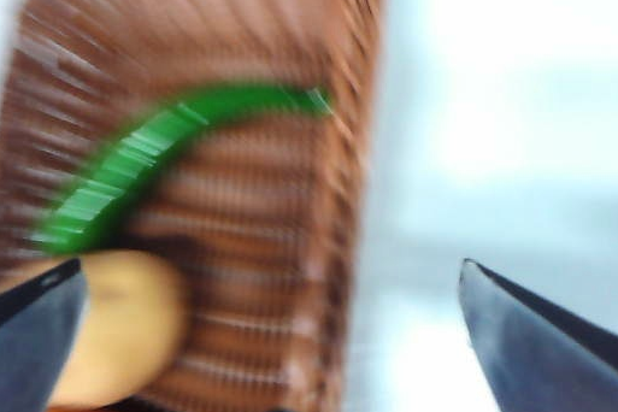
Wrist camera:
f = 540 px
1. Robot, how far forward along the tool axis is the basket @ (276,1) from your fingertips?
15.8 centimeters
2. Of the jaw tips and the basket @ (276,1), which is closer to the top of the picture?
the basket @ (276,1)
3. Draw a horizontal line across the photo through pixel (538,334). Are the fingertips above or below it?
above
